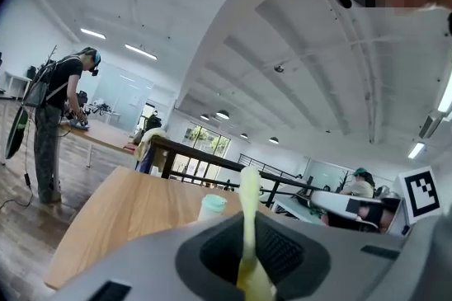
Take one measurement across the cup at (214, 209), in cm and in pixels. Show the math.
Actual span ≈ 8.2 cm
Edge pixels: (200, 206), (223, 211)
Apparent span = √((223 - 200)² + (211 - 206)²) = 24 px
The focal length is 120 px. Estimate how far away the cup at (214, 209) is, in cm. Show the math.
Depth = focal length × actual span / apparent span = 120 × 8.2 / 24 = 41.0 cm
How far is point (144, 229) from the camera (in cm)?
32.0
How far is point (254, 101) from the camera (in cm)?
500.1
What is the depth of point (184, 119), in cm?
589.4
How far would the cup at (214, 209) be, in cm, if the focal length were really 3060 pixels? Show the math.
Depth = focal length × actual span / apparent span = 3060 × 8.2 / 24 = 1045.5 cm
